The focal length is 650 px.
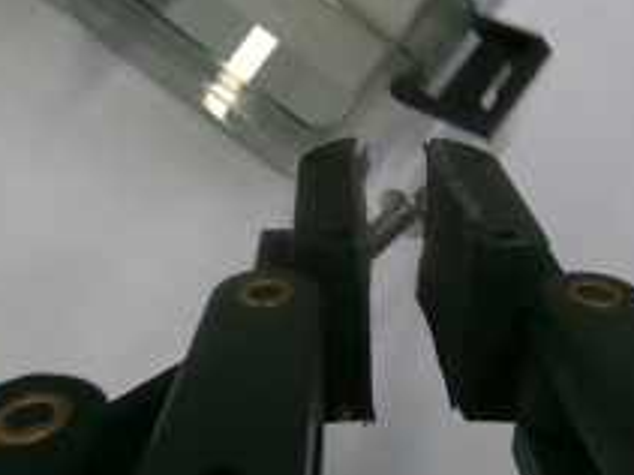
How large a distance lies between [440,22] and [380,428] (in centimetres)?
9.3

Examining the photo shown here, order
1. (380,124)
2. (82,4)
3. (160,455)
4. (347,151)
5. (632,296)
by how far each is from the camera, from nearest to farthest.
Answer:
1. (160,455)
2. (632,296)
3. (347,151)
4. (82,4)
5. (380,124)

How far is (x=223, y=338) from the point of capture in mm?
73

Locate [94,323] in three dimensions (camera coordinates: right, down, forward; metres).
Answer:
(-0.050, 0.019, 0.150)

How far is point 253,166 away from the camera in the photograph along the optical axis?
0.531 ft

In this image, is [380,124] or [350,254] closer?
[350,254]

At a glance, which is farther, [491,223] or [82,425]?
[491,223]

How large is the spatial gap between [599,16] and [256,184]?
4.32 inches

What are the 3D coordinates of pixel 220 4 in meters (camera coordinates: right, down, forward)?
(-0.024, -0.059, 0.168)

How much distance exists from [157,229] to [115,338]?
27 millimetres

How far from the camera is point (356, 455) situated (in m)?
0.152

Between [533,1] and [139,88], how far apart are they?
0.358 feet

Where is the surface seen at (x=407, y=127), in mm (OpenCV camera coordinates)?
(24, -28, 169)

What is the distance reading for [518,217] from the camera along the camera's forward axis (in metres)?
0.089

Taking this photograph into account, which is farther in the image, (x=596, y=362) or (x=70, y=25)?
(x=70, y=25)

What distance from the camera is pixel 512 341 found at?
8.7cm

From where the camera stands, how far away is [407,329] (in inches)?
6.28

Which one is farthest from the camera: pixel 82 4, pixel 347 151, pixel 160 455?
pixel 82 4

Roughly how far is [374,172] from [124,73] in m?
0.065

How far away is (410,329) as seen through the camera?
0.160 meters

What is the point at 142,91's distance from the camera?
0.162 m

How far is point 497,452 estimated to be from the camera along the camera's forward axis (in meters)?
0.157

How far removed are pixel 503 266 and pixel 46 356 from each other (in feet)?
0.353
